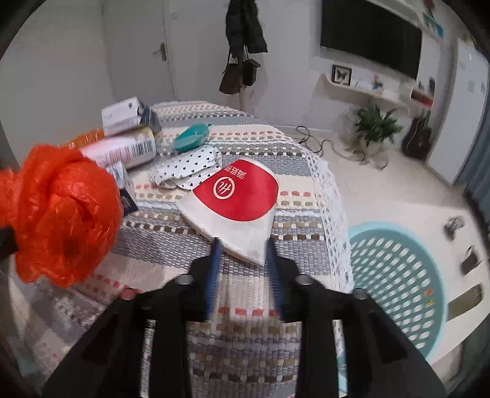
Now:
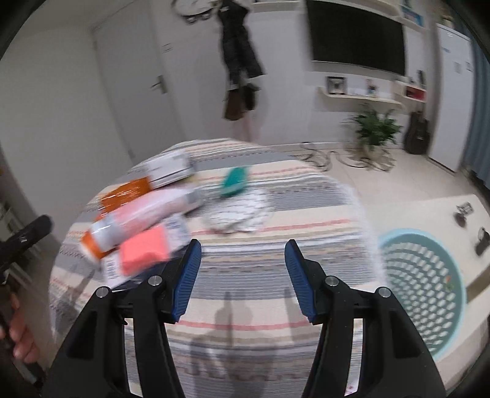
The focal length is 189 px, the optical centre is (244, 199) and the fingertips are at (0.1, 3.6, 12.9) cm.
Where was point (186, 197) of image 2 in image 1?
[133, 147]
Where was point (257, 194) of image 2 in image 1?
[208, 150]
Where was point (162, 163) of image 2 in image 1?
[116, 110]
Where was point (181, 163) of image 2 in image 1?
[136, 112]
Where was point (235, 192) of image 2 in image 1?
[189, 148]
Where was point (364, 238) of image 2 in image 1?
[326, 218]
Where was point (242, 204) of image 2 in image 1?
[189, 159]
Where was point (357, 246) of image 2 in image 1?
[317, 226]
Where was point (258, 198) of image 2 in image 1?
[208, 154]
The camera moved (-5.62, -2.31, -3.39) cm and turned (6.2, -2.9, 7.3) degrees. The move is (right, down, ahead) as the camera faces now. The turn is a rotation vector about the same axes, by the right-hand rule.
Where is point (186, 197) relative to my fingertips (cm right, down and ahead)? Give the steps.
In image 1: (133, 147)
Lens distortion: too large to triangulate
Depth: about 25.0 cm
Right of the camera: about -7.9 cm
Down from the camera: about -0.2 cm
From the fingertips = (right, down, depth) - fingertips = (-7.9, -0.2, 25.0) - (0.1, 3.6, 12.9) = (-8.0, -3.8, 12.1) cm
If I closed now, would that point be between the fingertips? no
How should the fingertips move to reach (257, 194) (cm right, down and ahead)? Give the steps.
In image 1: (208, 150)
Lens distortion: small
Corrected for the turn = (208, 150) rotated by (-6.2, 2.9, -7.3) degrees = (214, 176)
Disparity in x = 214 - 257 = -43 px
Pixels from centre = 214 - 244 = -30 px
Depth = (focal length * move right - pixels from centre * move ahead) / disparity = (189 * (-5.62) - (-30) * (-3.39)) / (-43) = (-1062.18 - 101.7) / (-43) = -1163.88 / (-43) = 27.1 cm
Right of the camera = (x - centre x) * depth / focal length = (257 - 244) * 27.1 / 189 = 1.9 cm
Down from the camera = (y - centre y) * depth / focal length = (194 - 199) * 27.1 / 189 = -0.7 cm
From the fingertips = (right, down, depth) - fingertips = (1.9, -0.7, 27.1) - (0.1, 3.6, 12.9) = (1.8, -4.3, 14.2) cm
If I closed now, would that point be between the fingertips? no
